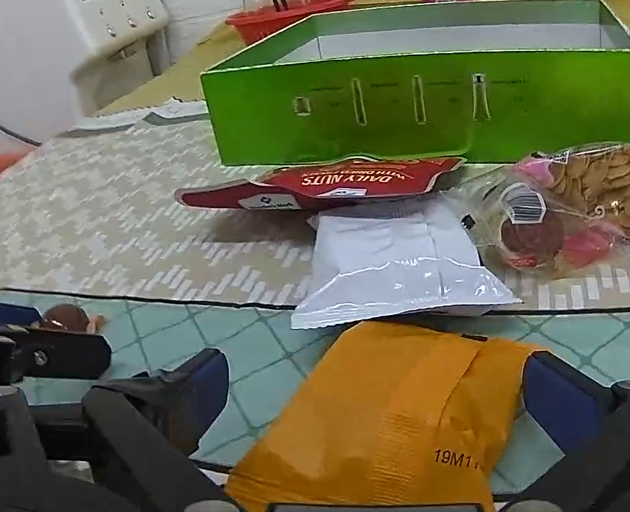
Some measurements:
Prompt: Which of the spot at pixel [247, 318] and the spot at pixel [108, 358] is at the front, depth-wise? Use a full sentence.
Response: When the spot at pixel [247, 318] and the spot at pixel [108, 358] are compared by distance to the camera, the closer is the spot at pixel [108, 358].

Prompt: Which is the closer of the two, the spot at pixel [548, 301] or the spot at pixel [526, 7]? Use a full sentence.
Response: Of the spot at pixel [548, 301] and the spot at pixel [526, 7], nearest the camera position is the spot at pixel [548, 301].

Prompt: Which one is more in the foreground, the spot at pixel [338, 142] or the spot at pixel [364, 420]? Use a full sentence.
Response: From the camera's viewpoint, the closer of the spot at pixel [338, 142] and the spot at pixel [364, 420] is the spot at pixel [364, 420].

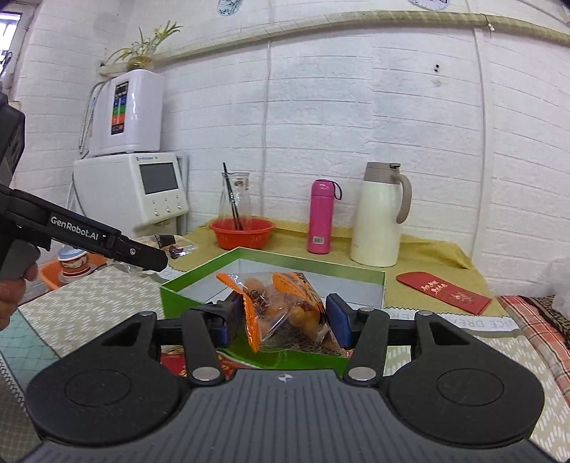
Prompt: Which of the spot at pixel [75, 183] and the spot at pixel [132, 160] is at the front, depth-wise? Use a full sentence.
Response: When the spot at pixel [75, 183] and the spot at pixel [132, 160] are compared by distance to the camera, the closer is the spot at pixel [132, 160].

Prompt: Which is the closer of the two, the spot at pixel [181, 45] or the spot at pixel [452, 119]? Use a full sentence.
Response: Of the spot at pixel [181, 45] and the spot at pixel [452, 119], nearest the camera position is the spot at pixel [452, 119].

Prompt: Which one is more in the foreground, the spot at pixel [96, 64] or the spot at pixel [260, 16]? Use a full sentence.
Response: From the camera's viewpoint, the closer of the spot at pixel [96, 64] and the spot at pixel [260, 16] is the spot at pixel [260, 16].

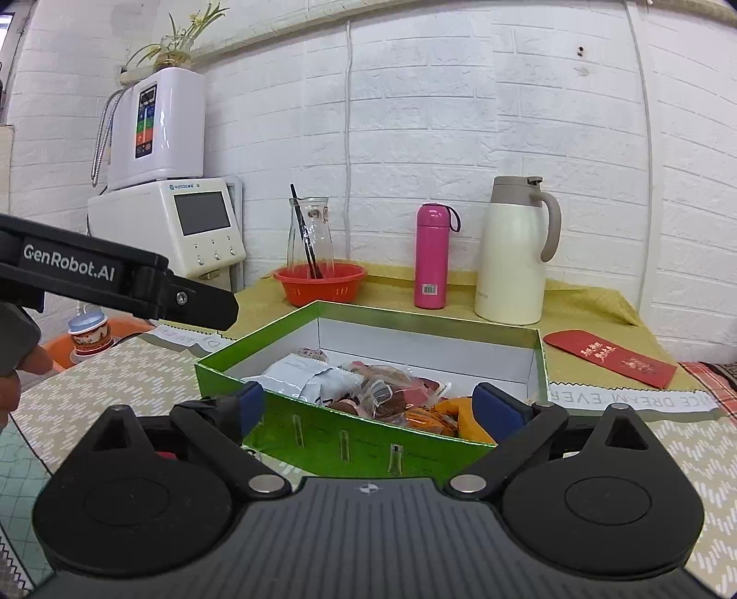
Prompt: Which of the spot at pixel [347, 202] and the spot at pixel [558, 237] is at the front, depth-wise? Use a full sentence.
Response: When the spot at pixel [347, 202] and the spot at pixel [558, 237] are compared by distance to the camera, the closer is the spot at pixel [558, 237].

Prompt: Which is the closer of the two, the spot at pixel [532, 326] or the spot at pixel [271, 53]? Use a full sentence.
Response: Of the spot at pixel [532, 326] and the spot at pixel [271, 53], nearest the camera position is the spot at pixel [532, 326].

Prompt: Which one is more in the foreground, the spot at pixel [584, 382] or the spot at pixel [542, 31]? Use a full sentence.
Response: From the camera's viewpoint, the closer of the spot at pixel [584, 382] and the spot at pixel [542, 31] is the spot at pixel [584, 382].

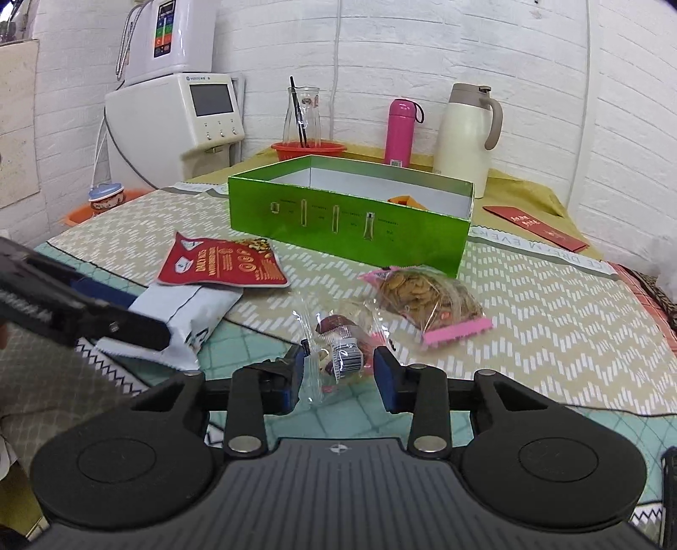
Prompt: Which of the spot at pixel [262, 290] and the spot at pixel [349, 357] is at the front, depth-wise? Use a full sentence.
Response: When the spot at pixel [262, 290] and the spot at pixel [349, 357] are compared by distance to the camera, the closer is the spot at pixel [349, 357].

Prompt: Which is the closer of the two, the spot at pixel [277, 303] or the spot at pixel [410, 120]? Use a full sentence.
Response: Of the spot at pixel [277, 303] and the spot at pixel [410, 120], nearest the camera position is the spot at pixel [277, 303].

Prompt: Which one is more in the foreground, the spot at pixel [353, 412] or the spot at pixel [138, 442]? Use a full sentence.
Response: From the camera's viewpoint, the closer of the spot at pixel [353, 412] and the spot at pixel [138, 442] is the spot at pixel [138, 442].

